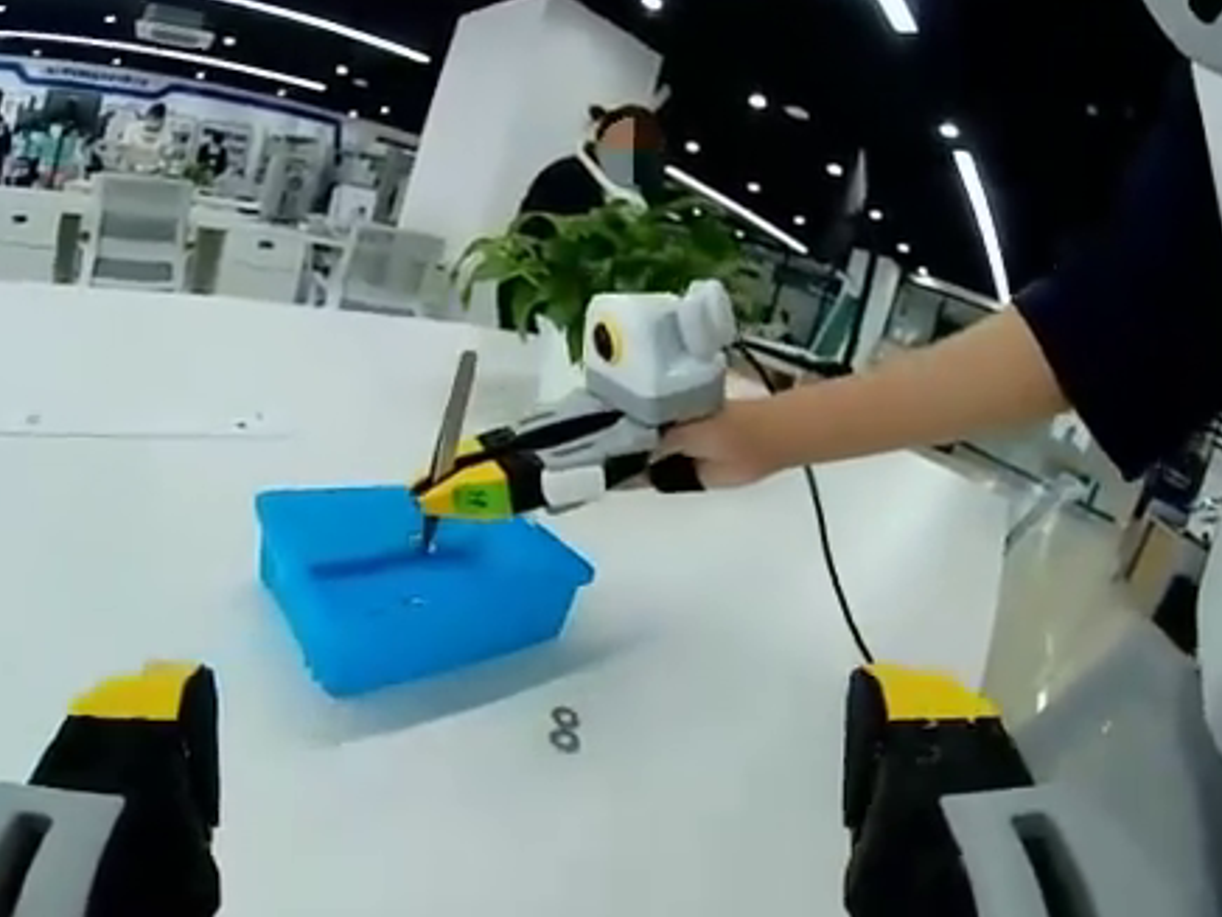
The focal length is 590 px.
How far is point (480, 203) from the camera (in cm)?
330.0
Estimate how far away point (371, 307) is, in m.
2.769
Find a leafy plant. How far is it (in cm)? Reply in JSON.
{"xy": [556, 265], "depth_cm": 73.4}
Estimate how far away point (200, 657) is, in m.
0.237
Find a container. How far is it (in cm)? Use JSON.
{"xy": [337, 559], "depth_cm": 35.0}
